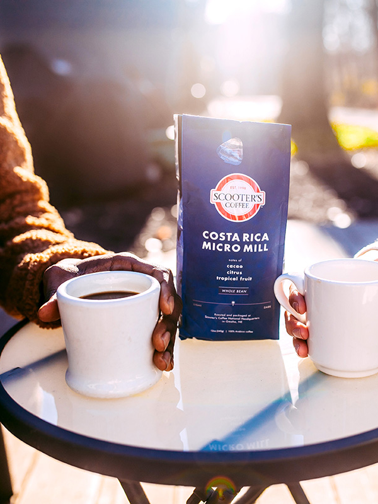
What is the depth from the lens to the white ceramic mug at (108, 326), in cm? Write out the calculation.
Opposite edges: (108, 271), (108, 398)
True span parallel to the image plane ≈ 16.7 cm
Span in the image = 398 - 271 = 127 px
Focal length ≈ 520 px
Distance from the camera = focal length · true span / span in the image = 520 · 16.7 / 127 = 68.4 cm
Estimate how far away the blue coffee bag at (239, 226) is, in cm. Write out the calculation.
Opposite edges: (231, 120), (231, 339)
True span parallel to the image plane ≈ 34.3 cm
Span in the image = 339 - 120 = 219 px
Distance from the camera = focal length · true span / span in the image = 520 · 34.3 / 219 = 81.4 cm
